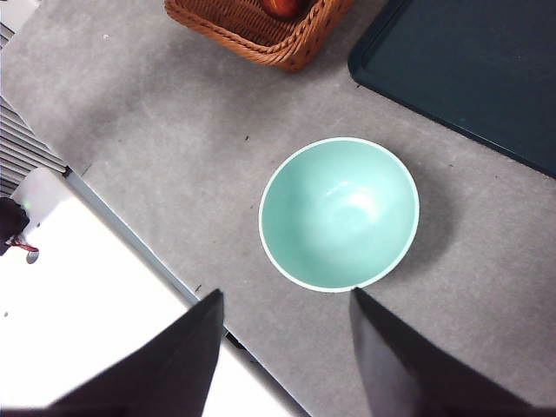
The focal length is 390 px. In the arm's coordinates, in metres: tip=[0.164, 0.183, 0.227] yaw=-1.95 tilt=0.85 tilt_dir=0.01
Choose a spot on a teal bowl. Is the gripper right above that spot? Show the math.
Teal bowl: pixel (339, 208)
Going straight down, the gripper lands at: (389, 344)
Error right in the image ≈ -0.031 m
Error up in the image ≈ 0.111 m
Image right, in the arm's axes = (cos(yaw), sin(yaw)) = (cos(-1.95), sin(-1.95)) = (-0.370, -0.929)
Image up, in the arm's axes = (-sin(yaw), cos(yaw)) = (0.929, -0.370)
Move = error right × image right + error up × image up = -0.031 × (-0.370, -0.929) + 0.111 × (0.929, -0.370) = (0.115, -0.012) m
Goal = tip + move = (0.164, 0.183) + (0.115, -0.012) = (0.279, 0.171) m
Distance to move = √(0.115² + (-0.012)²) = 0.116 m
Lined up (within 0.02 m)? 0.116 ≥ 0.02, so no
